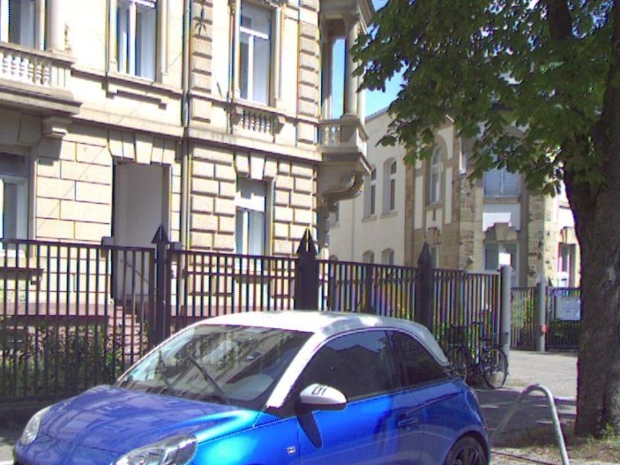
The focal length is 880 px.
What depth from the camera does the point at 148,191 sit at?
19.0 meters

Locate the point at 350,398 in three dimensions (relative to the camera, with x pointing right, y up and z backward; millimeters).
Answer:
(249, -1015, -5581)

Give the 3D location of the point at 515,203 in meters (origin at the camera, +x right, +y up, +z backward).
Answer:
(6.74, 0.87, -30.69)

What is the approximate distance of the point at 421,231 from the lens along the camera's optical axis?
33.8 meters

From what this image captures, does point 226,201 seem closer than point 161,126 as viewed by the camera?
No

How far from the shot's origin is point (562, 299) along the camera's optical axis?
86.4ft

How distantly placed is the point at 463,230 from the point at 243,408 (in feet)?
86.7

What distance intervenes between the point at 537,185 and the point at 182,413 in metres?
6.59

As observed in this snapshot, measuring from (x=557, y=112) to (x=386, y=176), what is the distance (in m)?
28.0

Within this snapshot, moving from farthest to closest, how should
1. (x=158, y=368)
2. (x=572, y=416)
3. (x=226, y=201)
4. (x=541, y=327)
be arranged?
(x=541, y=327)
(x=226, y=201)
(x=572, y=416)
(x=158, y=368)

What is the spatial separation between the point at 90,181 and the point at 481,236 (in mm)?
17198

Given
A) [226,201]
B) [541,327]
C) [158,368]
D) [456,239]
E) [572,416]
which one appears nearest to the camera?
[158,368]

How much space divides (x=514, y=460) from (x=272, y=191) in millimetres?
12355

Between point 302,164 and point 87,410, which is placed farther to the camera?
point 302,164

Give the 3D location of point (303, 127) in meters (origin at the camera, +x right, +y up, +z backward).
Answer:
(-0.21, 2.39, -21.23)

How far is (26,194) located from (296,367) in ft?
39.2

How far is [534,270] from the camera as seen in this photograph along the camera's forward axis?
3028 cm

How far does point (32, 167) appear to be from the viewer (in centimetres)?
1590

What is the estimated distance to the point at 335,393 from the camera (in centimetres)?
519

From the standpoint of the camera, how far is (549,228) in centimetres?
3031

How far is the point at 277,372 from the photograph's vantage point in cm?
536

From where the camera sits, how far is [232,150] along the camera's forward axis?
19.4 metres

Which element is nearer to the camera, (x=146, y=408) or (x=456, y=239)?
(x=146, y=408)
